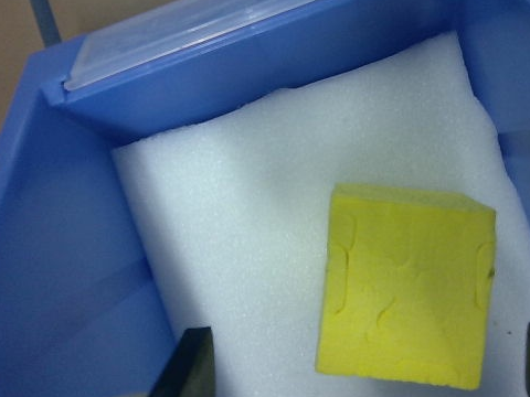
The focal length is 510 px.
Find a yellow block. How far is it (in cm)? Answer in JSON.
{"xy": [410, 274], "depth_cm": 17.7}
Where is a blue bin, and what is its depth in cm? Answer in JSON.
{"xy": [72, 334], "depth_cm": 18.0}
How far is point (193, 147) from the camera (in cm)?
24.4
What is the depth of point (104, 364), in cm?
19.1
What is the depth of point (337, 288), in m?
0.178
